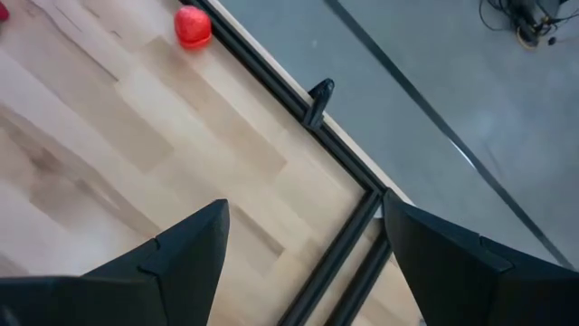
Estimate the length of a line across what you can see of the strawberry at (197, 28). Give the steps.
Physical size ≈ 4.2 cm
Edge pixels: (175, 28), (212, 28)
Size in the image = 212 − 175 = 37 px
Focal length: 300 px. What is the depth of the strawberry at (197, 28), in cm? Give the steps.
Depth = focal length × physical size ÷ size in the image = 300 × 4.2 ÷ 37 = 34.1 cm
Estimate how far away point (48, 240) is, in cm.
28.2
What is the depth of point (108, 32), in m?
0.335
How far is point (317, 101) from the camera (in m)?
0.391
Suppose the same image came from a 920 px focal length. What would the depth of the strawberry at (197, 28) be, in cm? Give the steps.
Depth = focal length × physical size ÷ size in the image = 920 × 4.2 ÷ 37 = 104.4 cm
